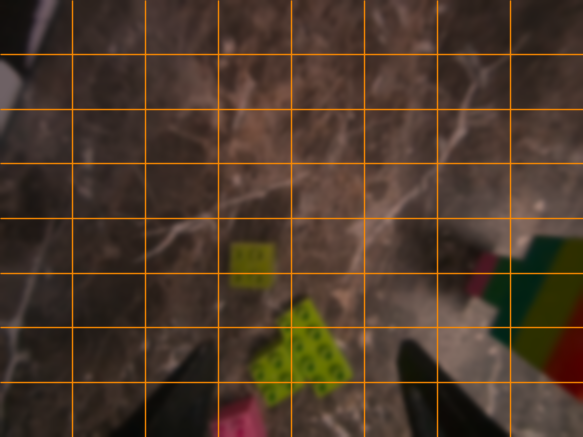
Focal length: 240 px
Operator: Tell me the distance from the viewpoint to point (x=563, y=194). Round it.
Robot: 17cm
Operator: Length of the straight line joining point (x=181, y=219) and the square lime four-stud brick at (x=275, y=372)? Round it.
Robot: 14cm
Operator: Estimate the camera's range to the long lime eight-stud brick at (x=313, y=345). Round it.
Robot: 19cm
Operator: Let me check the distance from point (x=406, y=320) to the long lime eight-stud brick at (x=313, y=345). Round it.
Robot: 8cm
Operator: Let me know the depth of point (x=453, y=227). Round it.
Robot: 18cm
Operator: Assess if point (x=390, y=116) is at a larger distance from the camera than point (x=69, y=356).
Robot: no
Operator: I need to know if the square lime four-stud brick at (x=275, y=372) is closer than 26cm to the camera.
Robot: yes
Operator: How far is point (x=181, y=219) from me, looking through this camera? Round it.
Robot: 22cm
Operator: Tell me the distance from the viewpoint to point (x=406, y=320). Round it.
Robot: 19cm
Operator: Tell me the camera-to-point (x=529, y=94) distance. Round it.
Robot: 18cm
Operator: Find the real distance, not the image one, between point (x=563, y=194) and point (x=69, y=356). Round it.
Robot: 43cm
